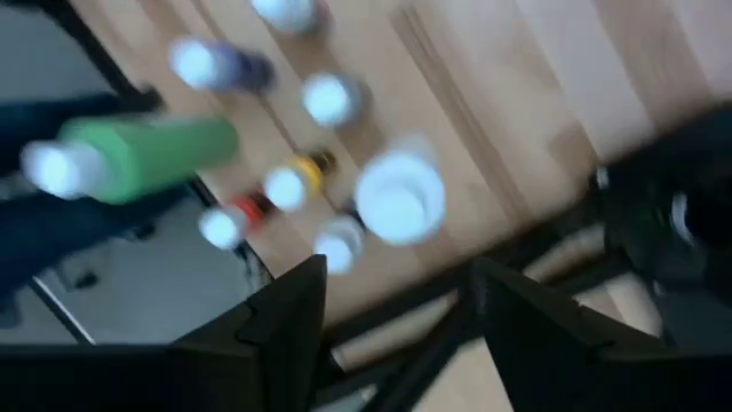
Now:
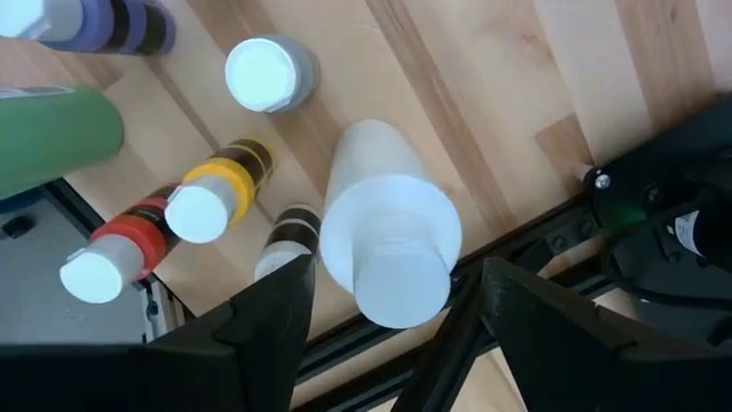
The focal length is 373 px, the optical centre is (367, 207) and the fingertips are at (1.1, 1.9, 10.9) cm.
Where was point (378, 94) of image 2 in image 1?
[416, 113]
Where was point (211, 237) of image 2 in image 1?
[290, 215]
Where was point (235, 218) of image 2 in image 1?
[308, 203]
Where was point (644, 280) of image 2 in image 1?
[660, 267]
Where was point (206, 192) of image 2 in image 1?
[289, 186]
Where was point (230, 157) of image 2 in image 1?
[307, 160]
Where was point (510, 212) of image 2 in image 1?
[528, 207]
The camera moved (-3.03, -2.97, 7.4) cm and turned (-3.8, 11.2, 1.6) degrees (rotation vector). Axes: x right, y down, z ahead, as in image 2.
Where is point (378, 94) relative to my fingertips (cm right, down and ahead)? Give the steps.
In image 1: (416, 113)
Lens distortion: small
Without the rotation = (416, 113) rotated by (3.8, -11.2, -1.6) degrees = (340, 86)
Disparity in x = 340 - 378 = -38 px
Pixels from centre = 340 - 367 = -27 px
Depth = (focal length * move right - pixels from centre * move ahead) / disparity = (373 * (-3.03) - (-27) * 7.4) / (-38) = (-1130.19 - (-199.8)) / (-38) = -930.39 / (-38) = 24.5 cm
Right of the camera = (x - centre x) * depth / focal length = (378 - 367) * 24.5 / 373 = 0.7 cm
Down from the camera = (y - centre y) * depth / focal length = (94 - 207) * 24.5 / 373 = -7.4 cm
Offset = (right, down, depth) - fingertips = (0.7, -7.4, 24.5) - (1.1, 1.9, 10.9) = (-0.4, -9.3, 13.6) cm
Would closing now pinch that exact spot? no
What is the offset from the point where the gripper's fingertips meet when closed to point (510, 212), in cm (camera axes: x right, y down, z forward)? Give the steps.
In image 1: (528, 207)
Lens distortion: small
Without the rotation = (528, 207) rotated by (3.8, -11.2, -1.6) degrees = (447, 180)
Disparity in x = 447 - 510 = -63 px
Pixels from centre = 447 - 367 = 80 px
Depth = (focal length * move right - pixels from centre * move ahead) / disparity = (373 * (-3.03) - 80 * 7.4) / (-63) = (-1130.19 - 592) / (-63) = -1722.19 / (-63) = 27.3 cm
Right of the camera = (x - centre x) * depth / focal length = (510 - 367) * 27.3 / 373 = 10.5 cm
Down from the camera = (y - centre y) * depth / focal length = (212 - 207) * 27.3 / 373 = 0.4 cm
Offset = (right, down, depth) - fingertips = (10.5, 0.4, 27.3) - (1.1, 1.9, 10.9) = (9.4, -1.5, 16.4) cm
Would closing now pinch that exact spot? no
